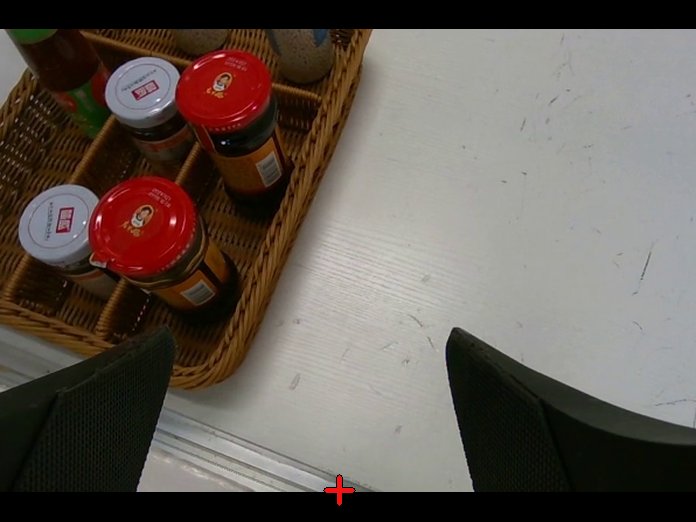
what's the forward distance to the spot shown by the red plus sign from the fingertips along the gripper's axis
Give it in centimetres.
2.0

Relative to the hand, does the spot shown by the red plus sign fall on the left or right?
right

